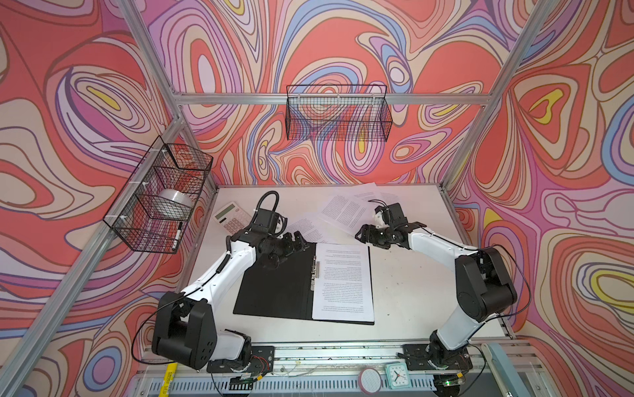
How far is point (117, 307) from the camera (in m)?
0.67
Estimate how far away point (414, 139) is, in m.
1.09
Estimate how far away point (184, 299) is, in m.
0.44
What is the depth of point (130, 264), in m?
0.72
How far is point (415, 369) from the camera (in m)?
0.73
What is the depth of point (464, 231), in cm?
112.3
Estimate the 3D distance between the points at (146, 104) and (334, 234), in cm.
82.2
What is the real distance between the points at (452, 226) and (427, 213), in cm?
11.8
